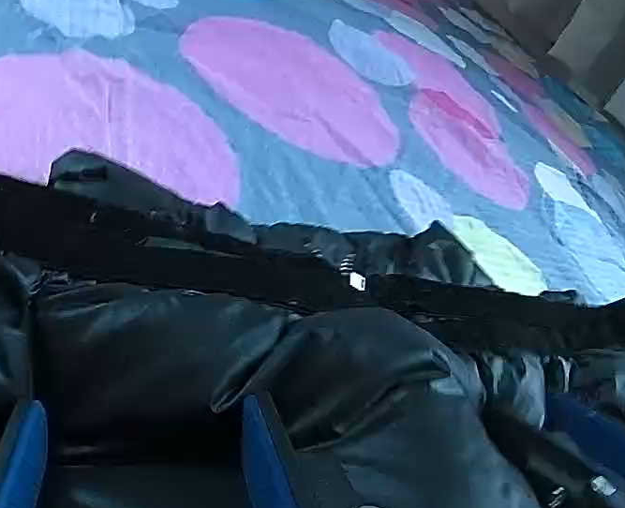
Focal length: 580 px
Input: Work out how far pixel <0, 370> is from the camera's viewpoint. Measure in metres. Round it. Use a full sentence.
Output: The estimated depth of pixel <0, 370> from the camera is 0.10 m.
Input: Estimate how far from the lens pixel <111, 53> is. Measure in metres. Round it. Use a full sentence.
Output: From the lens, pixel <111, 53> is about 0.28 m away.
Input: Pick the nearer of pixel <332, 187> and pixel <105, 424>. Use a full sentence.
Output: Weighing pixel <332, 187> against pixel <105, 424> for camera distance, the nearer is pixel <105, 424>.
